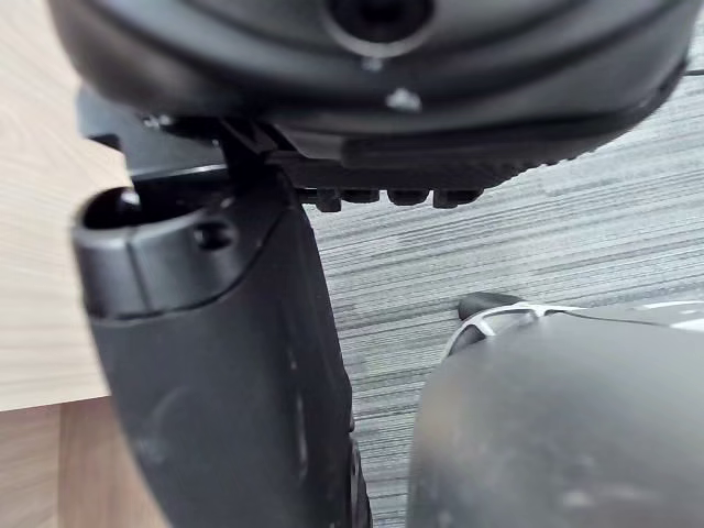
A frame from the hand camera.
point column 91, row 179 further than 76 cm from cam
no
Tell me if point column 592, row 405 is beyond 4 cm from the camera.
yes
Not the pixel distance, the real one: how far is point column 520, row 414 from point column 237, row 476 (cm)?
about 6.7 cm
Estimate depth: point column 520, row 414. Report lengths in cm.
about 8.3 cm
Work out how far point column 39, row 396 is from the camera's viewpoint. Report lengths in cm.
about 27.2 cm
